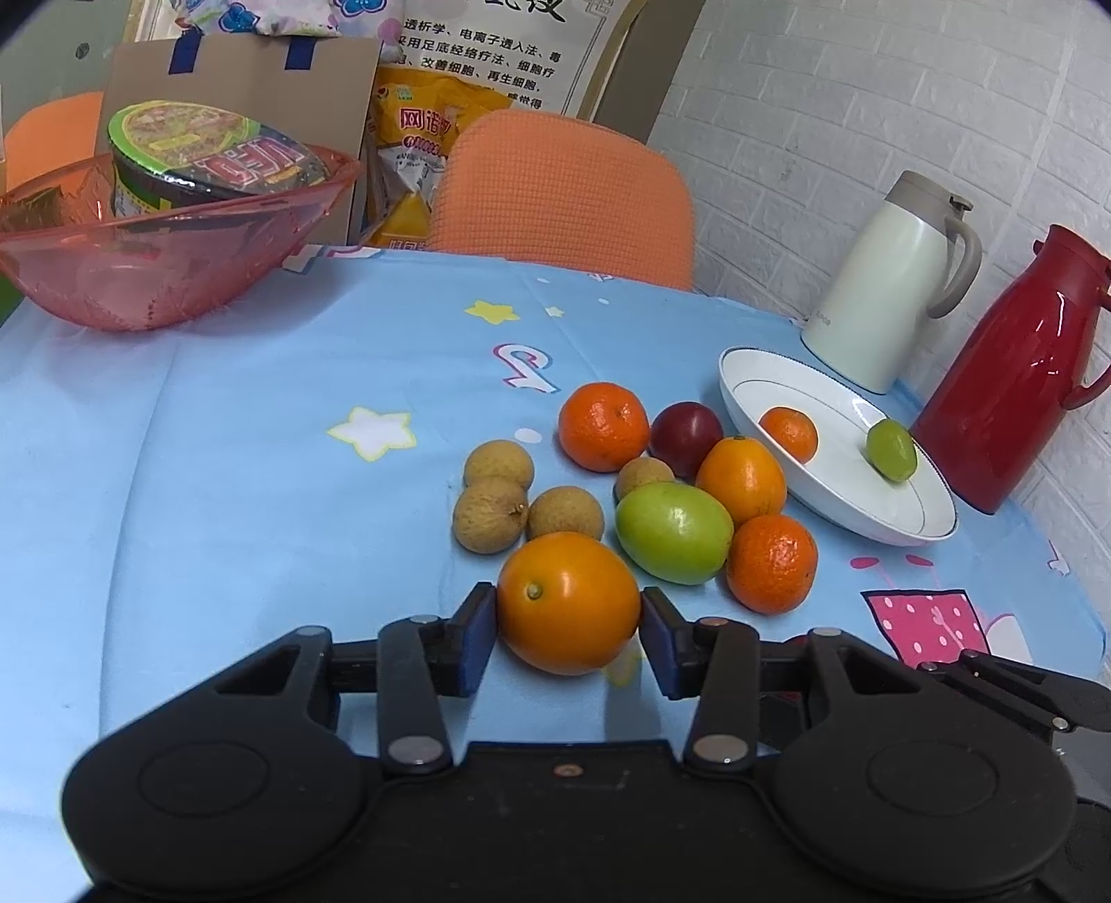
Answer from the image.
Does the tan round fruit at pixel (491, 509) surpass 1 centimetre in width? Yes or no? yes
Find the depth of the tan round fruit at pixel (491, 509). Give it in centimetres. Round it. roughly 17 centimetres
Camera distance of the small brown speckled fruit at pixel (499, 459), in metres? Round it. roughly 0.20 metres
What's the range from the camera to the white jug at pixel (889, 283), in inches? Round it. roughly 18 inches
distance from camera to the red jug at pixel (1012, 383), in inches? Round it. roughly 13 inches
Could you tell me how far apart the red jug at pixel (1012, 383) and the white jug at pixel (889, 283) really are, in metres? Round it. roughly 0.17 metres
